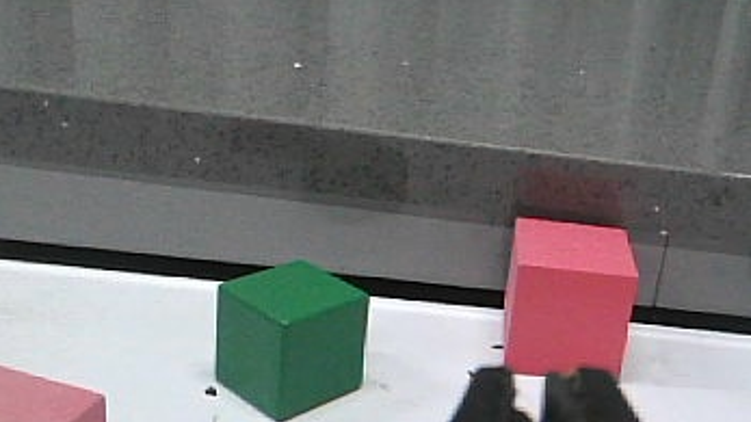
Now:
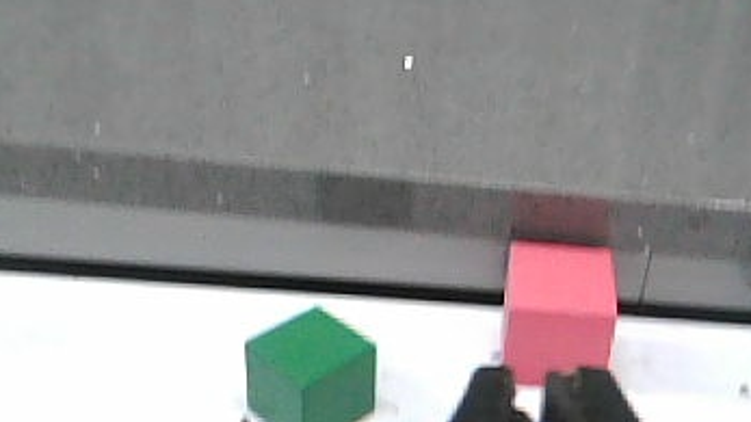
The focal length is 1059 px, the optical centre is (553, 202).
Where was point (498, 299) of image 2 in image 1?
[498, 296]
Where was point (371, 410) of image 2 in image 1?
[357, 387]
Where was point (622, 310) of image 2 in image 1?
[635, 308]
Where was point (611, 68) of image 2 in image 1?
[615, 81]
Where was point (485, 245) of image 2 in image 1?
[487, 230]
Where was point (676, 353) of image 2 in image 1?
[696, 350]
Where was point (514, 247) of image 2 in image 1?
[520, 219]
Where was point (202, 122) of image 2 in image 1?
[183, 86]
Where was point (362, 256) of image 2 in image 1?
[350, 238]
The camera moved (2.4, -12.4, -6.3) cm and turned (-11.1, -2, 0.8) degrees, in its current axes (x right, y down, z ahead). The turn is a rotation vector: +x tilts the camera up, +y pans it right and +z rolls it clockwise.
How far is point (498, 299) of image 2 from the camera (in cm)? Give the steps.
Same point in image 1: (498, 296)
Lens distortion: small
Corrected for the turn = (498, 296) rotated by (11.1, 2, -0.8) degrees = (535, 91)
Parallax in y = 91 - 299 = -208 px
Pixels from centre = 91 - 202 = -111 px
Depth = (focal length · move down - pixels from centre · move ahead) / parallax = (1059 · (-12.4) - (-111) · (-6.3)) / (-208) = (-13131.6 - 699.3) / (-208) = -13830.9 / (-208) = 66.5 cm
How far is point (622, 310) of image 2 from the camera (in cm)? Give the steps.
Same point in image 1: (635, 308)
Lens distortion: small
Corrected for the turn = (635, 308) rotated by (11.1, 2, -0.8) degrees = (672, 101)
Parallax in y = 101 - 310 = -209 px
Pixels from centre = 101 - 202 = -101 px
Depth = (focal length · move down - pixels from centre · move ahead) / parallax = (1059 · (-12.4) - (-101) · (-6.3)) / (-209) = (-13131.6 - 636.3) / (-209) = -13767.9 / (-209) = 65.9 cm
